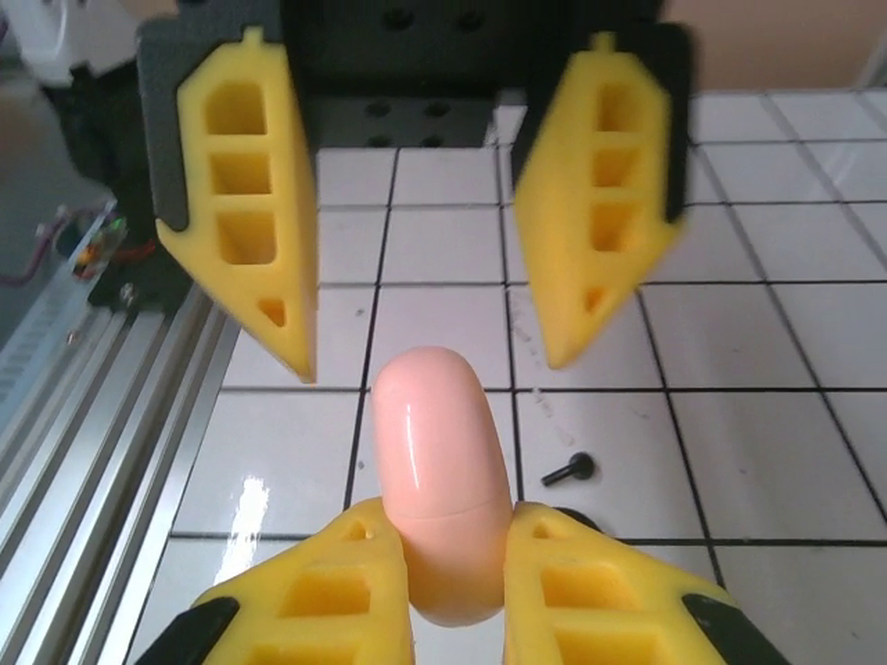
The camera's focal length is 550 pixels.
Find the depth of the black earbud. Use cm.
about 31.6 cm
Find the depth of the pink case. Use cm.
about 8.1 cm
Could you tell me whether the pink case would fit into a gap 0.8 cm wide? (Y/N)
N
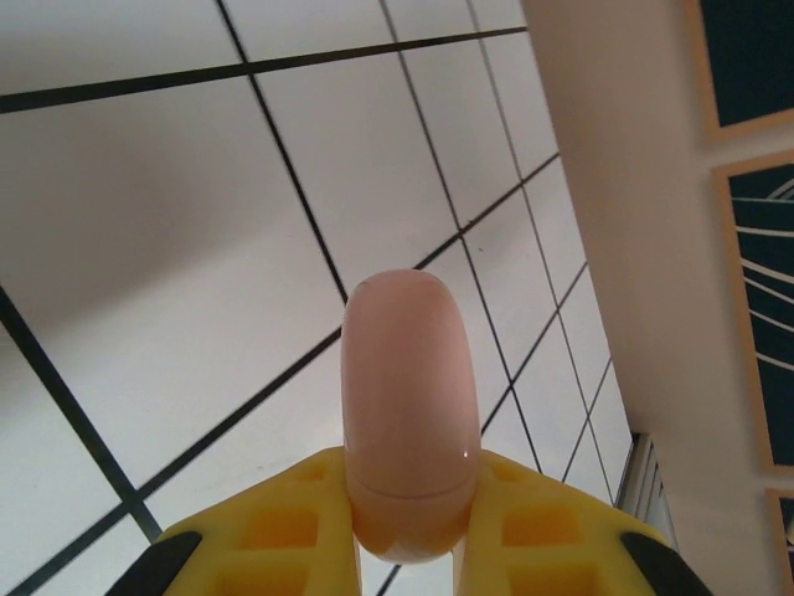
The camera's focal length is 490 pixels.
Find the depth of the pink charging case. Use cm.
about 6.7 cm
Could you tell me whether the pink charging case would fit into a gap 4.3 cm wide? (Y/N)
Y
